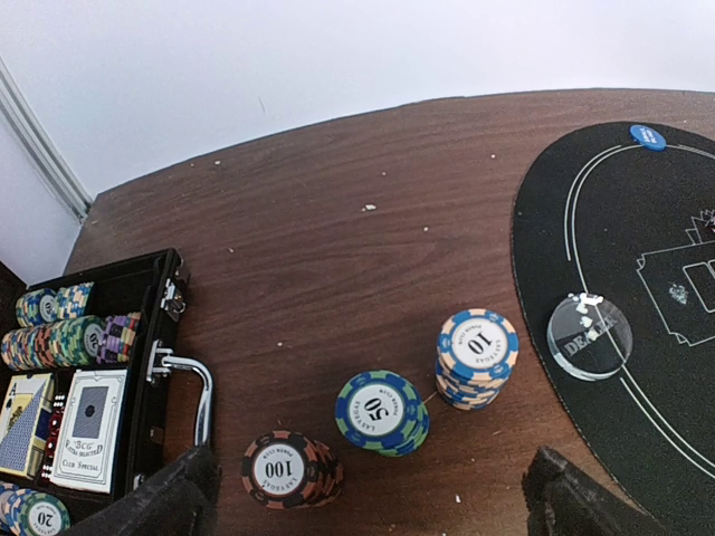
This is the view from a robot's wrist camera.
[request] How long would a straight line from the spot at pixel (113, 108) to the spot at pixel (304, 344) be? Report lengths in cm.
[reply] approximately 39.6 cm
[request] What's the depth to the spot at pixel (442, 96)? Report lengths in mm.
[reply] approximately 434 mm
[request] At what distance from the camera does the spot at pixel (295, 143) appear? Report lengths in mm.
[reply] approximately 405 mm
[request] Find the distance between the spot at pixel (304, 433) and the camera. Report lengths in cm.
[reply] approximately 21.3 cm
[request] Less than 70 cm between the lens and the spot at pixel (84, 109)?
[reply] yep
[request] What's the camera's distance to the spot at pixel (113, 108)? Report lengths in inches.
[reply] approximately 14.4 in
